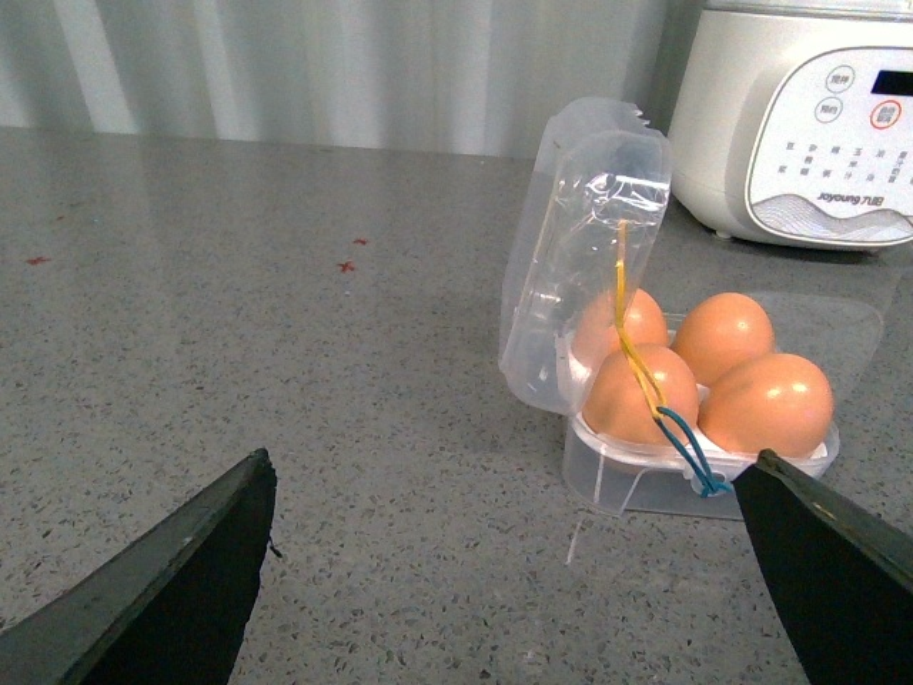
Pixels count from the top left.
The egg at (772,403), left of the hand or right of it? right
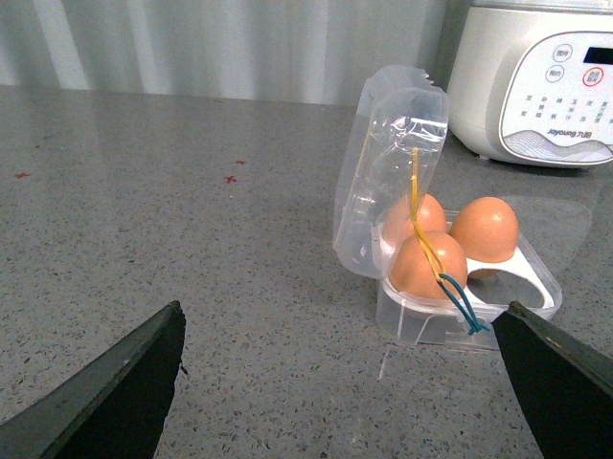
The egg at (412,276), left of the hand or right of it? right
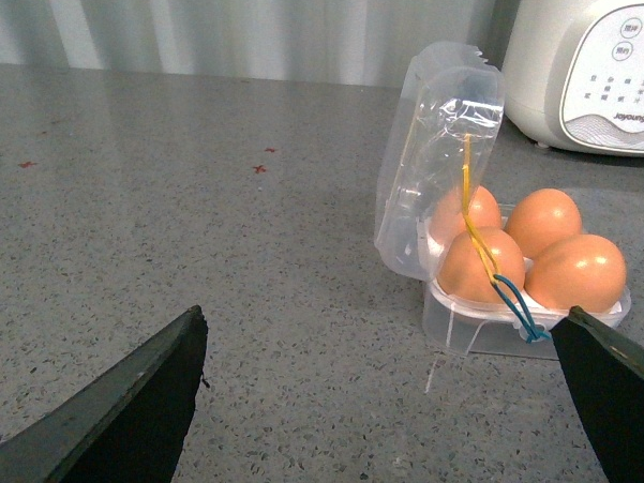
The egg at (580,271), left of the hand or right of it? right
